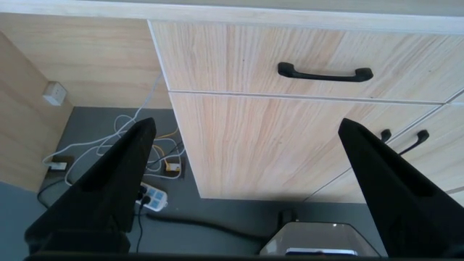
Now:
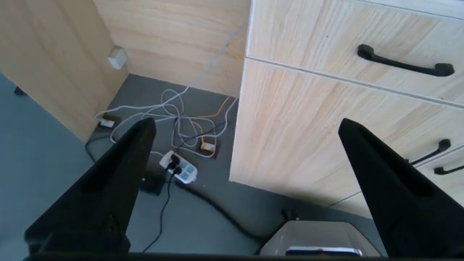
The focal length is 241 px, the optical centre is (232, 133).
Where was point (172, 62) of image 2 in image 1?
[116, 88]
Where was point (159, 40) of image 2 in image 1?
[96, 68]
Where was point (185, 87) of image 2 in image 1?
[138, 109]
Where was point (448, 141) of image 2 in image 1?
[388, 130]
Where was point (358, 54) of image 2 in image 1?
[279, 72]
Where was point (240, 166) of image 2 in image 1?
[206, 184]
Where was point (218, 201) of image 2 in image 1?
[194, 222]
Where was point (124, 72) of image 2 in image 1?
[67, 107]
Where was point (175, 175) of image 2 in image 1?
[144, 205]
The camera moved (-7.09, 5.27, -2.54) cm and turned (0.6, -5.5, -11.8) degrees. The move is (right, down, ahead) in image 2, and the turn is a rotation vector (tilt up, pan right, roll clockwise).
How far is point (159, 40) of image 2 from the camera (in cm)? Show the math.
Match in image 1: (96, 68)
Lens distortion: small
Without the rotation = (96, 68) rotated by (-0.6, 5.5, 11.8) degrees = (140, 51)
Disparity in x = 140 - 159 = -19 px
Pixels from centre = 140 - 232 = -92 px
Depth = (focal length * move right - pixels from centre * move ahead) / disparity = (241 * (-7.09) - (-92) * (-2.54)) / (-19) = (-1708.69 - 233.68) / (-19) = -1942.37 / (-19) = 102.2 cm
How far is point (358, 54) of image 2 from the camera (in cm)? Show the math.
Match in image 1: (279, 72)
Lens distortion: small
Without the rotation = (279, 72) rotated by (-0.6, 5.5, 11.8) degrees = (315, 87)
Disparity in x = 315 - 358 = -43 px
Pixels from centre = 315 - 232 = 83 px
Depth = (focal length * move right - pixels from centre * move ahead) / disparity = (241 * (-7.09) - 83 * (-2.54)) / (-43) = (-1708.69 - (-210.82)) / (-43) = -1497.87 / (-43) = 34.8 cm
